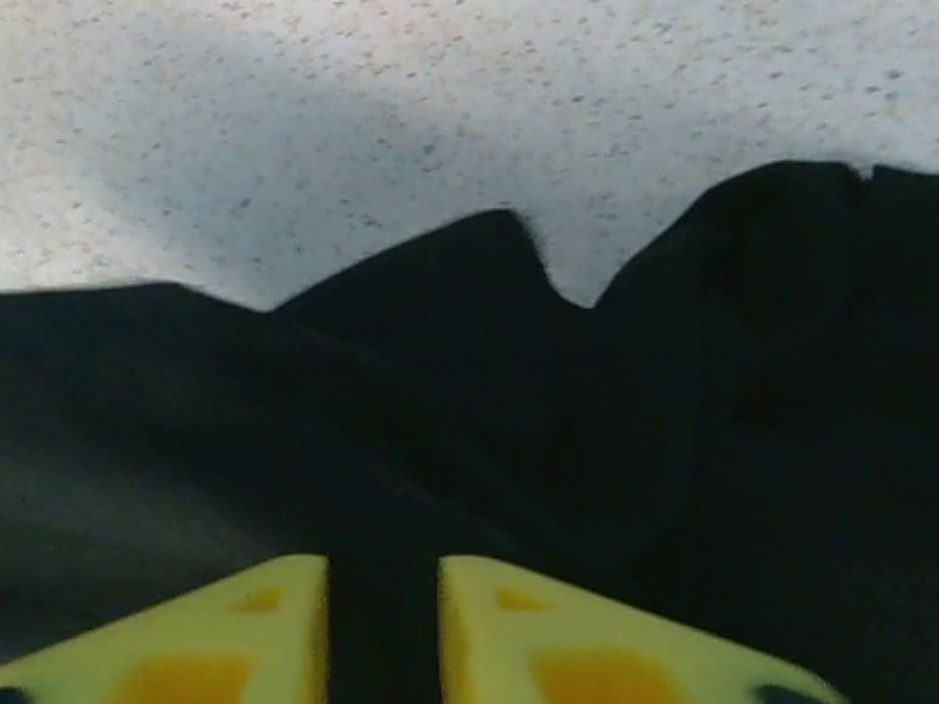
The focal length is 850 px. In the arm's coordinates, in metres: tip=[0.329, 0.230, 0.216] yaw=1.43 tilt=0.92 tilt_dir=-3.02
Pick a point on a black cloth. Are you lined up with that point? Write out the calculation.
Black cloth: at (757, 446)
Where the gripper would land if it went straight down: (592, 636)
Error right in the picture: about 0.054 m
Error up in the picture: about 0.043 m
Picture right, in the arm's axes = (cos(yaw), sin(yaw)) = (cos(1.43), sin(1.43)) = (0.140, 0.990)
Picture up, in the arm's axes = (-sin(yaw), cos(yaw)) = (-0.990, 0.140)
Move = error right * picture right + error up * picture up = 0.054 * (0.140, 0.990) + 0.043 * (-0.990, 0.140) = (-0.035, 0.059) m
Goal = tip + move = (0.329, 0.230) + (-0.035, 0.059) = (0.294, 0.289) m
Length of the move = sqrt((-0.035)^2 + 0.059^2) = 0.069 m
Lined up (within 0.02 m)? 0.069 >= 0.02, so no
